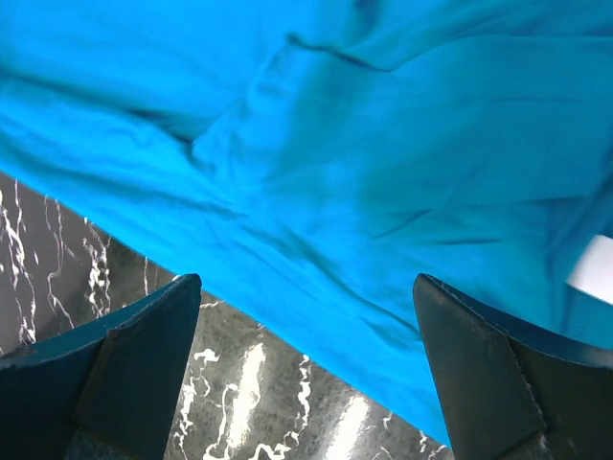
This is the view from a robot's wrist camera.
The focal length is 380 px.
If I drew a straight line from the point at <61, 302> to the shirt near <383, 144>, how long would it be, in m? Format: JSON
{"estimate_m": 0.316}

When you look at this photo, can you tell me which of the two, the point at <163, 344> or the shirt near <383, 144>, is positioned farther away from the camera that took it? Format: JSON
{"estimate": "shirt near <383, 144>"}

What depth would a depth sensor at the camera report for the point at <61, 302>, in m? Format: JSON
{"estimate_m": 0.331}

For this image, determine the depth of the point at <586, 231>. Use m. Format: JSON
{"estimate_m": 0.158}

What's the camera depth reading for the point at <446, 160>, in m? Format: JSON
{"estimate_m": 0.170}

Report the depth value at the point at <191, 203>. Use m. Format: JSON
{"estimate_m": 0.237}

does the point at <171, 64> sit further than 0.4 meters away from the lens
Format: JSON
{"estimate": false}

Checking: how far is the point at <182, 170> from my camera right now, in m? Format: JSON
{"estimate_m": 0.231}

